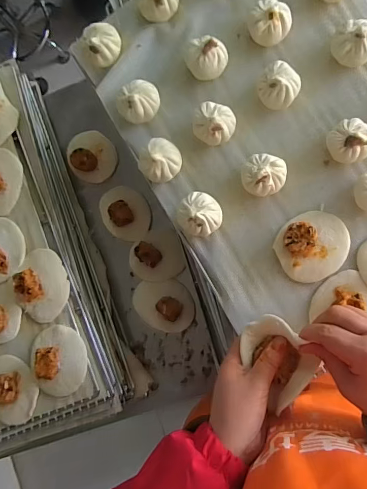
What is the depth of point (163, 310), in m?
0.641
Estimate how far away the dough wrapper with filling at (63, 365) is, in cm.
57.1
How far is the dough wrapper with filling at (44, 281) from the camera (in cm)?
58.3
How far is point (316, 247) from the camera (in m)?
0.483
